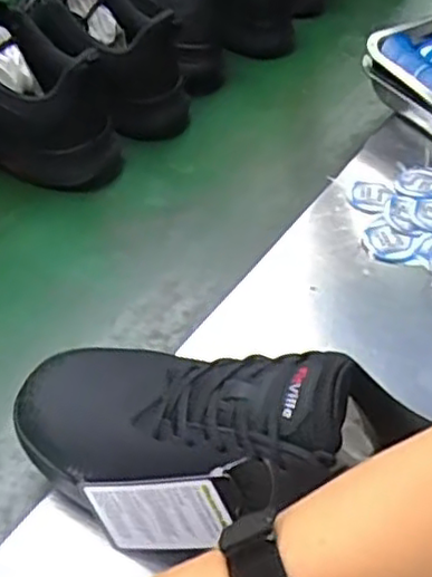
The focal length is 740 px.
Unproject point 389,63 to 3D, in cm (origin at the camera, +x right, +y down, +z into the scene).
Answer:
(18.1, -23.6, 75.3)

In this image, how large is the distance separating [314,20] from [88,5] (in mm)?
367

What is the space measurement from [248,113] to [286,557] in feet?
2.08

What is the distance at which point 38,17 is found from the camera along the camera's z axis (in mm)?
754

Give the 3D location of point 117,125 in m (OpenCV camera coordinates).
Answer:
(-0.103, -0.172, 0.779)

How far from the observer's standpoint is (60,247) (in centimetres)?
67.4

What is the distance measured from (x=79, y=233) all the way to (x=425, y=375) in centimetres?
33.1

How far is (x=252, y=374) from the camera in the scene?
0.42 metres

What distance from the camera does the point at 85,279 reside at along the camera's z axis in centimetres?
64.7

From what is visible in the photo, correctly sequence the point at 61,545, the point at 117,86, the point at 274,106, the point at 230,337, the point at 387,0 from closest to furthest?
the point at 61,545
the point at 230,337
the point at 117,86
the point at 274,106
the point at 387,0

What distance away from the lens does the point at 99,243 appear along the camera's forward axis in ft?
2.24

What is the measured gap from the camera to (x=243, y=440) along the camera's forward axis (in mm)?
393

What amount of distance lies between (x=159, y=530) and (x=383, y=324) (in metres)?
0.26

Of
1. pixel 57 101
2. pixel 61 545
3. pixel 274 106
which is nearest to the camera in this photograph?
pixel 61 545

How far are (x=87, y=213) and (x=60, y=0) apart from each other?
22.4 cm

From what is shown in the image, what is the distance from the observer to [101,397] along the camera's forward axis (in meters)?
0.46

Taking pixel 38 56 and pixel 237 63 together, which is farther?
pixel 237 63

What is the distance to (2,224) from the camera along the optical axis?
2.281 feet

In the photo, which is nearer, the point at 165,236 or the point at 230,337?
the point at 230,337

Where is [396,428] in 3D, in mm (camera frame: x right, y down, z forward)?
(105, 80, 430)

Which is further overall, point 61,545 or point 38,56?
point 38,56

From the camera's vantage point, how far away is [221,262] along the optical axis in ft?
2.23

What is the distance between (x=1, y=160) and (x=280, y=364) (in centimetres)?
45.6
